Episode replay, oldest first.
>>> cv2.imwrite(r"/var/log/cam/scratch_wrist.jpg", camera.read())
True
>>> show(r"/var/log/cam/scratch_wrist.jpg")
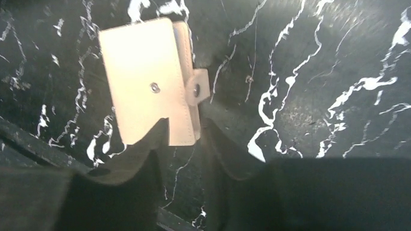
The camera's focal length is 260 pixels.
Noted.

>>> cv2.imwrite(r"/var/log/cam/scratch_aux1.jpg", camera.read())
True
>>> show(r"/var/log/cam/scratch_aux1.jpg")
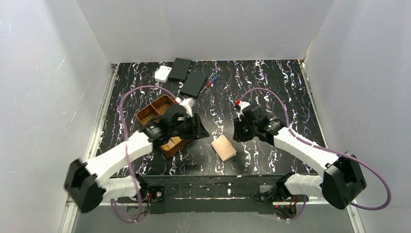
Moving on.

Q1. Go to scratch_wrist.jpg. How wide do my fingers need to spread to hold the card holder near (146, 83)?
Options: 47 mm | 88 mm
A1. 88 mm

